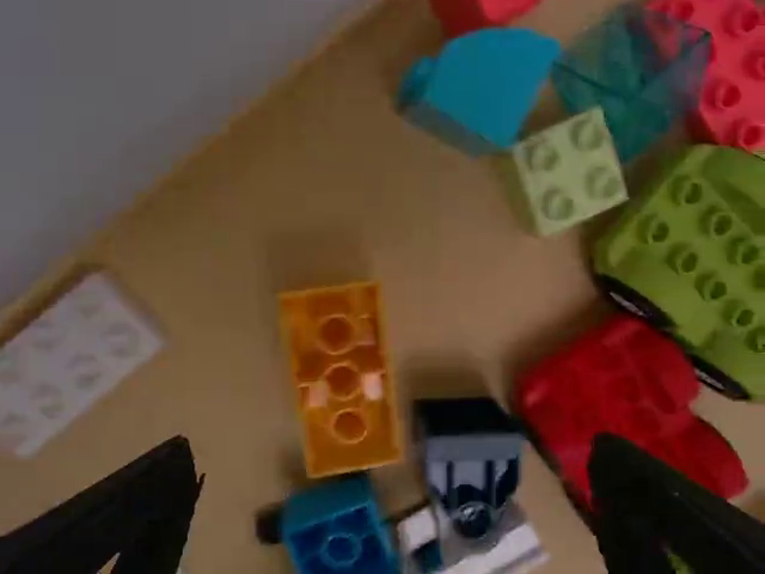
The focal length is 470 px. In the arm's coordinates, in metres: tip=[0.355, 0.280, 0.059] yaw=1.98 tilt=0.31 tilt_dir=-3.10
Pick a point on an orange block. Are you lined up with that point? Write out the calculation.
Orange block: at (343, 377)
Where the gripper would land: (373, 368)
Gap right in the image ≈ -0.010 m
Gap up in the image ≈ -0.002 m
Image right, in the arm's axes = (cos(yaw), sin(yaw)) = (cos(1.98), sin(1.98)) = (-0.398, 0.917)
Image up, in the arm's axes = (-sin(yaw), cos(yaw)) = (-0.917, -0.398)
Move = gap right · image right + gap up · image up = -0.010 · (-0.398, 0.917) + (-0.002) · (-0.917, -0.398) = (0.006, -0.008) m
Target = tip + move = (0.355, 0.280) + (0.006, -0.008) = (0.361, 0.272) m
Distance to move = √(0.006² + (-0.008)²) = 0.010 m
Lined up (within 0.02 m)? 0.010 < 0.02, so yes
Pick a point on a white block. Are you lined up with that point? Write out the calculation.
White block: at (72, 360)
Where the gripper would land: (373, 368)
Gap right in the image ≈ -0.100 m
Gap up in the image ≈ 0.002 m
Image right, in the arm's axes = (cos(yaw), sin(yaw)) = (cos(1.98), sin(1.98)) = (-0.398, 0.917)
Image up, in the arm's axes = (-sin(yaw), cos(yaw)) = (-0.917, -0.398)
Move = gap right · image right + gap up · image up = -0.100 · (-0.398, 0.917) + 0.002 · (-0.917, -0.398) = (0.038, -0.092) m
Target = tip + move = (0.355, 0.280) + (0.038, -0.092) = (0.393, 0.188) m
Distance to move = √(0.038² + (-0.092)²) = 0.100 m
Lined up (within 0.02 m)? 0.100 ≥ 0.02, so no
